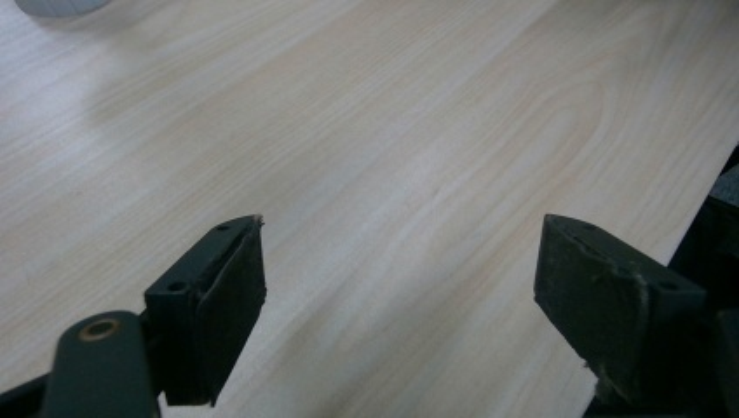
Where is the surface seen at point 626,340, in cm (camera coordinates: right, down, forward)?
(4.5, 2.3, 6.5)

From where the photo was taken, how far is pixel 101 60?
18.9 centimetres

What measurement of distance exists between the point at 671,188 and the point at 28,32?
12.57 inches

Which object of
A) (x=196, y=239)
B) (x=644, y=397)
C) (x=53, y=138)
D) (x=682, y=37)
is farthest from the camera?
(x=682, y=37)

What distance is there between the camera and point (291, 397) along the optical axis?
11.0 cm

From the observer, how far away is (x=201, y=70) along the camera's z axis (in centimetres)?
18.6

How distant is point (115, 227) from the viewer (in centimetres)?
14.0

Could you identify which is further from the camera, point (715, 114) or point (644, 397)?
point (715, 114)

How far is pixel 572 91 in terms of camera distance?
0.596 feet

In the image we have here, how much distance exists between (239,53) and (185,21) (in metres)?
0.043

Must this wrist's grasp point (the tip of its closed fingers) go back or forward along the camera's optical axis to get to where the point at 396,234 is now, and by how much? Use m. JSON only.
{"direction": "forward", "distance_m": 0.027}

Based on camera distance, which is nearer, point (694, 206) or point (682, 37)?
point (694, 206)

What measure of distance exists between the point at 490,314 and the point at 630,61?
6.43 inches

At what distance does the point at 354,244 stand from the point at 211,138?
8.1 centimetres

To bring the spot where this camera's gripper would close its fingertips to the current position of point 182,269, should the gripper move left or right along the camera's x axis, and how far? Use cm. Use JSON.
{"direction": "left", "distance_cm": 4.5}

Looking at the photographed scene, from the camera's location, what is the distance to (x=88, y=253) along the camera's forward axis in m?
0.134

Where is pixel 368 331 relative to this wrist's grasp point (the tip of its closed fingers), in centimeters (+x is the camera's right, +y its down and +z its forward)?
(-1.0, 3.3, 0.8)

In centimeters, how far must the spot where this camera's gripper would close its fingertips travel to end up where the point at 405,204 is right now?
3.5

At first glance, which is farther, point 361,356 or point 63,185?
point 63,185

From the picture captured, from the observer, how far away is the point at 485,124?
16.9 centimetres

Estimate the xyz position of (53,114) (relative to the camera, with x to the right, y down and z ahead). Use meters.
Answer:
(-0.143, -0.043, 0.170)

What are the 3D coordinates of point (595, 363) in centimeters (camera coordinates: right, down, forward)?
(4.4, 3.0, 7.3)

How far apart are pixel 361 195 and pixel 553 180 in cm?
7.9

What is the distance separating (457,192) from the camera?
0.490 ft

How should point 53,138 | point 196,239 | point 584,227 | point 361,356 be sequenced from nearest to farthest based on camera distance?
point 584,227
point 361,356
point 196,239
point 53,138

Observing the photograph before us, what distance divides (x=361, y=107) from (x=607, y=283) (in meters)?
0.130

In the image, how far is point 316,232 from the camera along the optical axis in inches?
5.49
